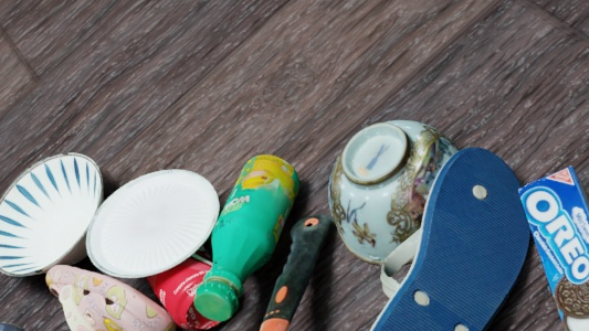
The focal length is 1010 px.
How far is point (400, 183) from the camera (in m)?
0.995
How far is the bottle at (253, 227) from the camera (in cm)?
107.9
